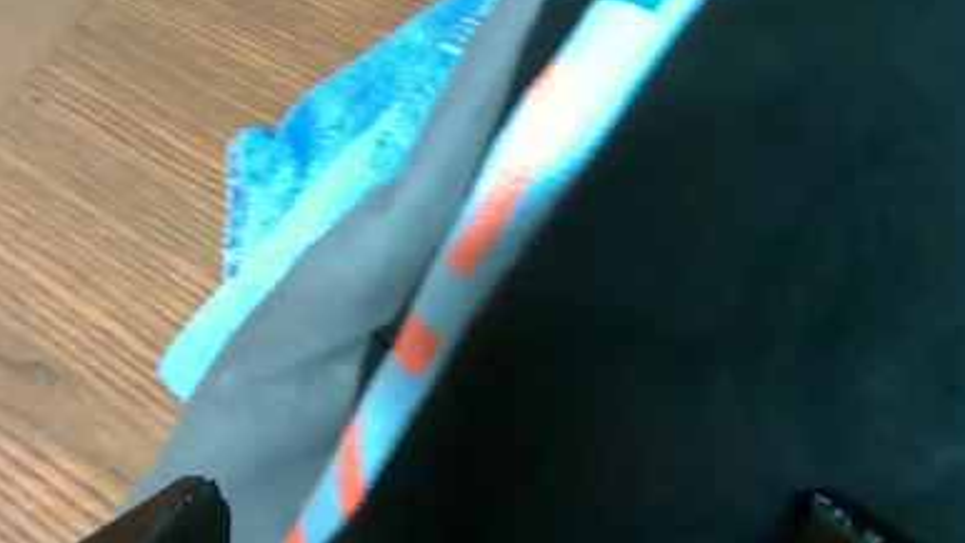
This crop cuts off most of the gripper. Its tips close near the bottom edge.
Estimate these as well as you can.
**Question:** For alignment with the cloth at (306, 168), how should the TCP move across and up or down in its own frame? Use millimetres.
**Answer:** left by 75, then down by 33

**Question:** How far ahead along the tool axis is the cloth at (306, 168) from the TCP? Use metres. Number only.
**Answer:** 0.199

